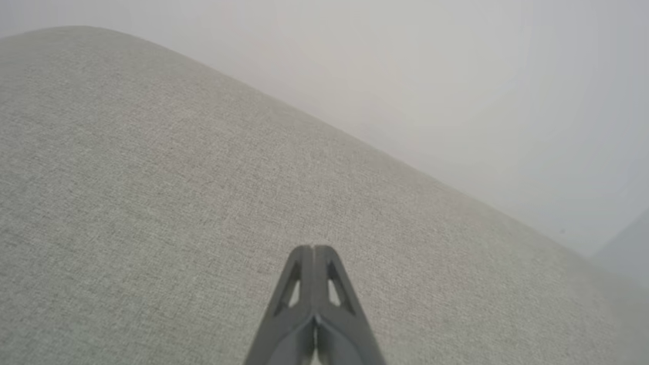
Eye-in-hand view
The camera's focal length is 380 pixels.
sensor-to-spot at (4, 268) distance (centimeters) = 17
sensor-to-spot at (178, 275) distance (centimeters) = 20
sensor-to-spot at (248, 194) distance (centimeters) = 27
sensor-to-spot at (147, 332) distance (centimeters) = 18
sensor-to-spot at (238, 194) distance (centimeters) = 27
sensor-to-spot at (141, 231) distance (centimeters) = 22
the spot at (28, 246) distance to camera (centimeters) = 18
